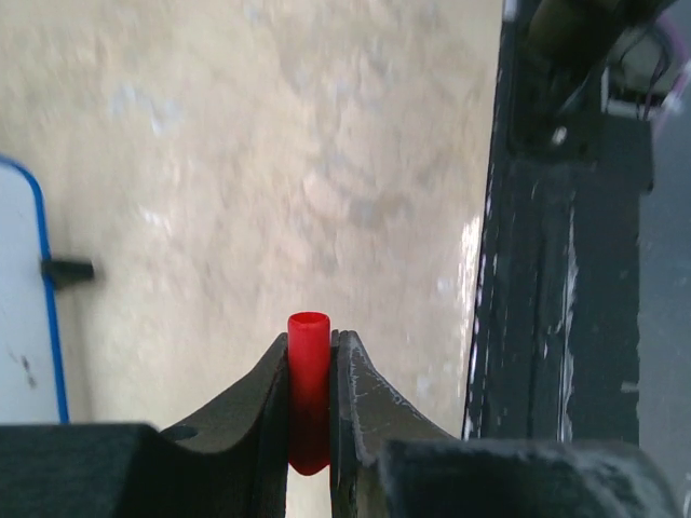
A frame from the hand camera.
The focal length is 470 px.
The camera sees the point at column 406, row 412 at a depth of 0.08 metres.
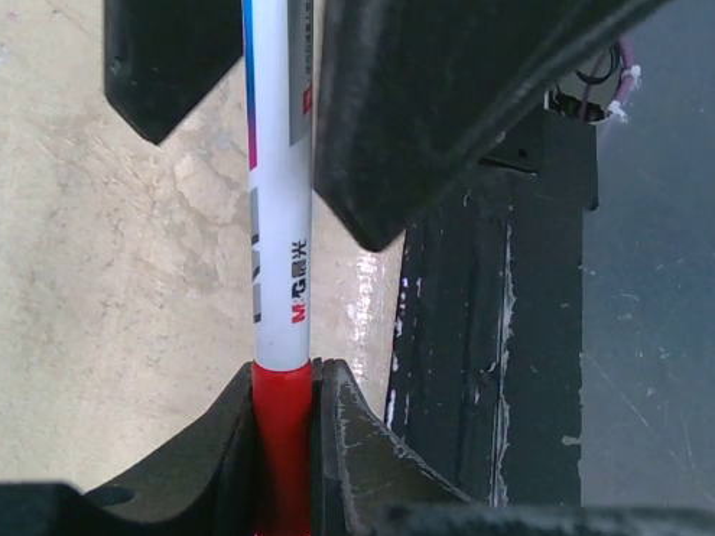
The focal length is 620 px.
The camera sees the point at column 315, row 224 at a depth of 0.34 metres.
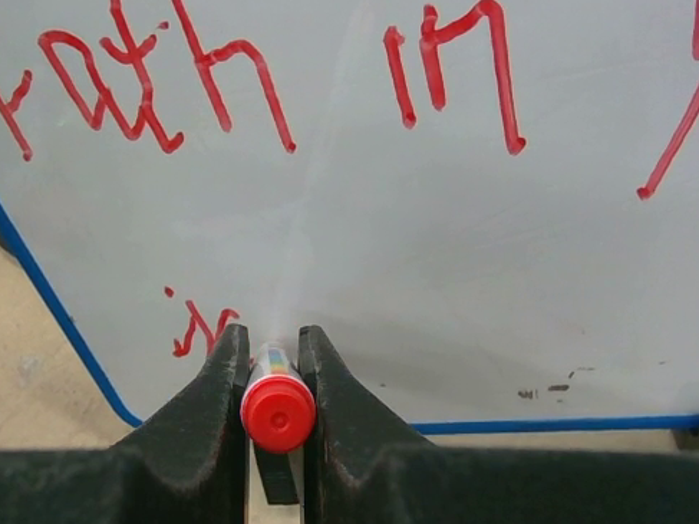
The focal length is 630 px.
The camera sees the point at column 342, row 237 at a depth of 0.18 metres.
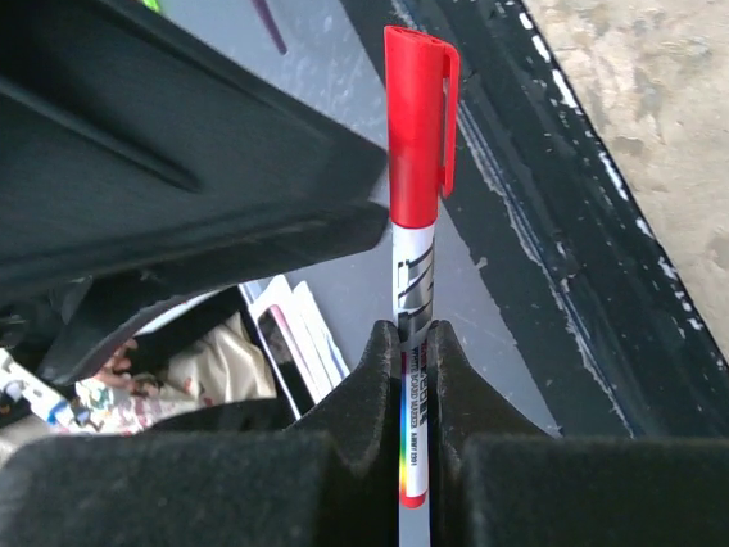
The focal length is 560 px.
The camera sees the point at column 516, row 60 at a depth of 0.25 metres.
